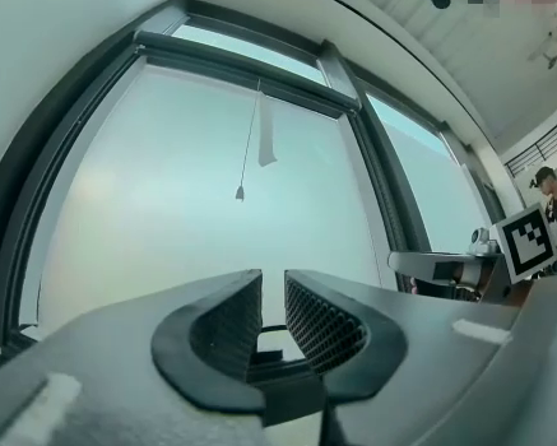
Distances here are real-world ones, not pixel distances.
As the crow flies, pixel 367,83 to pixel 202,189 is 1400mm.
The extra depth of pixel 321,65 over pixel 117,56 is 590mm.
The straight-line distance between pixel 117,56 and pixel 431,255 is 729mm.
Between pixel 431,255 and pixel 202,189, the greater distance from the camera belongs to pixel 202,189.
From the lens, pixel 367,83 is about 1075mm away.
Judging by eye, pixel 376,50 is 894mm from the camera.
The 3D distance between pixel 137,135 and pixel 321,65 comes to 1062mm.
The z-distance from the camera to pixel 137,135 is 339mm.
